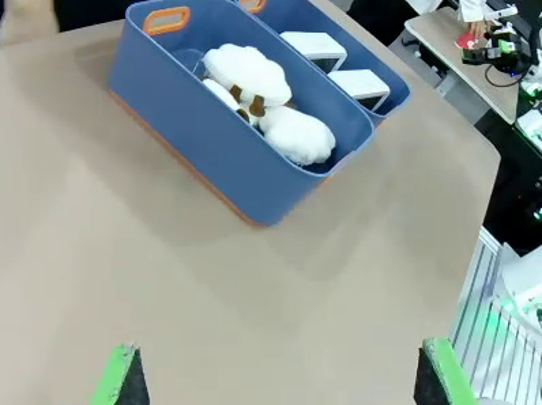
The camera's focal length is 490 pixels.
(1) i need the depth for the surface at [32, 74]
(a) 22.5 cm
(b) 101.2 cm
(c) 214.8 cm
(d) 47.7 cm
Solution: d
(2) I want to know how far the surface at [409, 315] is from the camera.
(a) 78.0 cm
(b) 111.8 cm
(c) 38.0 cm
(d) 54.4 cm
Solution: d
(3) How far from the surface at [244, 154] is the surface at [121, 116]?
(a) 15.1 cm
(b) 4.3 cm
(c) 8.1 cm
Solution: a
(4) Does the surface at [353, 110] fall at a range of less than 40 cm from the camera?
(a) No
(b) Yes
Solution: a
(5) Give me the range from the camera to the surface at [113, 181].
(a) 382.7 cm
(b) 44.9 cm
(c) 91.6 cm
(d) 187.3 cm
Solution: b
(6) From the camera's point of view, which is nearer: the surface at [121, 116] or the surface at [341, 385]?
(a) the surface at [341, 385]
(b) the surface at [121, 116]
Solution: a
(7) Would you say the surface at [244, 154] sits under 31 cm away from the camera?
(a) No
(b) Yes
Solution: a
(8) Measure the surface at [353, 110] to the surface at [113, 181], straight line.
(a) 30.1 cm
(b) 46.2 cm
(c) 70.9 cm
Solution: a
